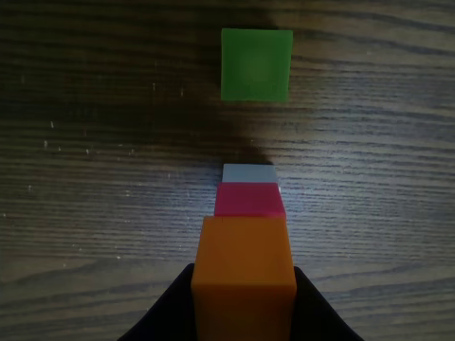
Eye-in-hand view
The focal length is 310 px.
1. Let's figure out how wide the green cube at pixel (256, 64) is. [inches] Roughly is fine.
1 in
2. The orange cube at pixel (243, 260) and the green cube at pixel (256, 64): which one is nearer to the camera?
The orange cube
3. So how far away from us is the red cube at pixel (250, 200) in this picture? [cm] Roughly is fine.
12 cm
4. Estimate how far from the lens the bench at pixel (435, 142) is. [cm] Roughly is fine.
16 cm
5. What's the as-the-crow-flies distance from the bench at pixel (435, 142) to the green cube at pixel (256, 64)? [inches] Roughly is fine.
4 in
